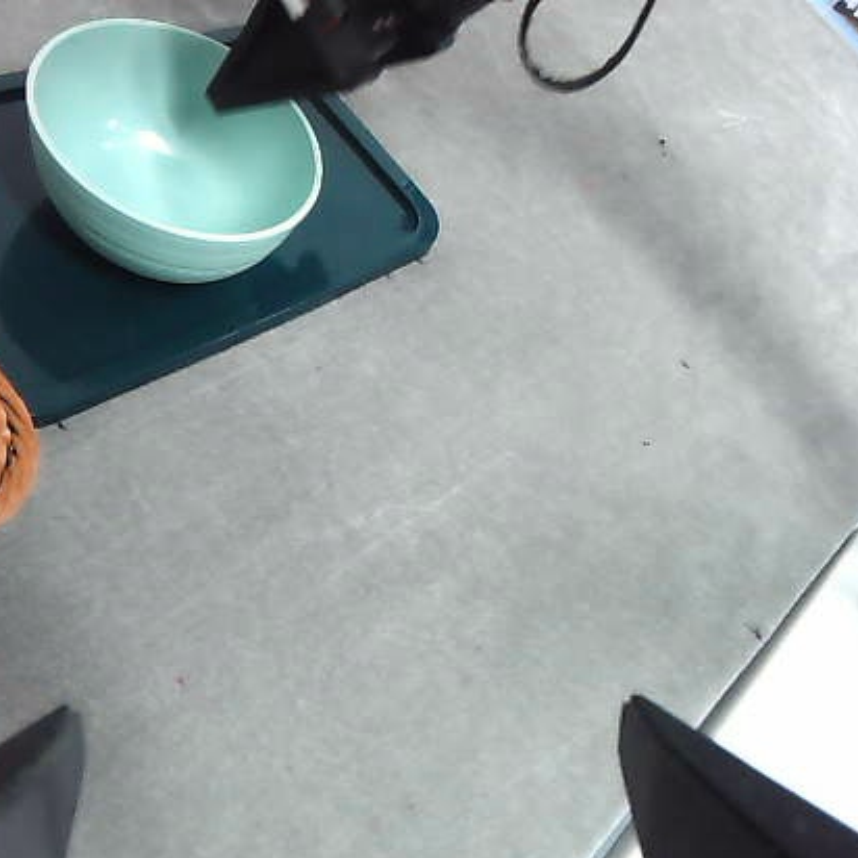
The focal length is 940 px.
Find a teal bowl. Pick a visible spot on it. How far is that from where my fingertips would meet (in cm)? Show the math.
Where the fingertips would meet: at (363, 728), depth ≈ 12.3 cm
Teal bowl: at (180, 188), depth ≈ 44.2 cm
Ahead = object depth - fingertip depth = 44.2 - 12.3 = 31.9 cm
Right of the fingertips ≈ -8.3 cm
Down from the fingertips ≈ -17.6 cm
Distance = √(ahead² + right² + down²) = √(31.9² + (-8.3)² + (-17.6)²) = 37.4 cm
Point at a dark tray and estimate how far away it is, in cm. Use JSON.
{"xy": [78, 332], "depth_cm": 38.3}
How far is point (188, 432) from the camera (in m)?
0.39
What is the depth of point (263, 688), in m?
0.34
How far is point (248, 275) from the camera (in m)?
0.44
